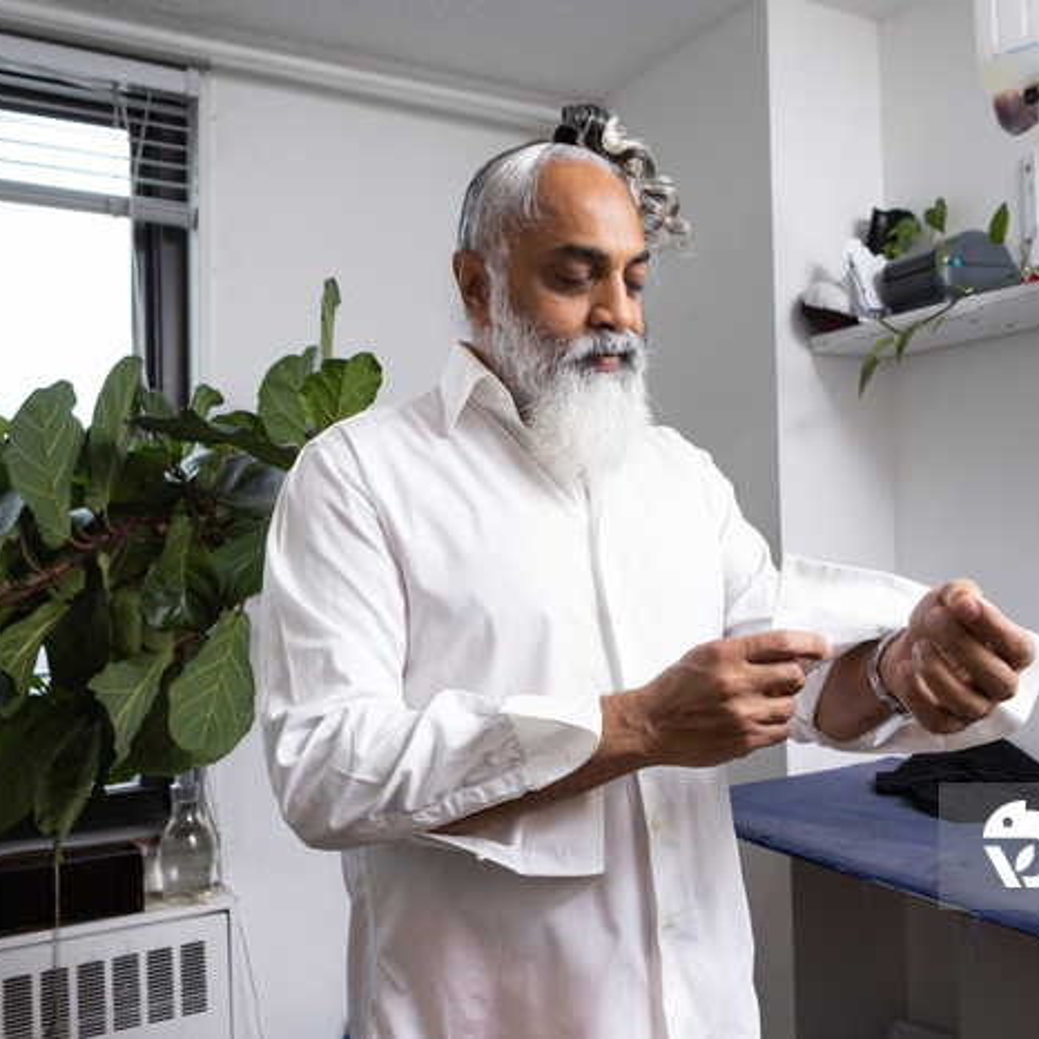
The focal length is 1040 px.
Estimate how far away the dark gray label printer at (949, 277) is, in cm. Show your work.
Endpoints: (877, 287), (1012, 252)
True size ~ 27.9 cm
Apparent size = sqrt((1012 - 877)**2 + (287 - 252)**2) = 139 px
Distance from the camera = focal length * true size / apparent size = 1040 * 27.9 / 139 = 208.7 cm
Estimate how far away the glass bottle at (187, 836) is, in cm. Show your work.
Endpoints: (188, 771), (187, 903)
True size ~ 29.7 cm
Apparent size = sqrt((188 - 187)**2 + (903 - 771)**2) = 132 px
Distance from the camera = focal length * true size / apparent size = 1040 * 29.7 / 132 = 234.0 cm
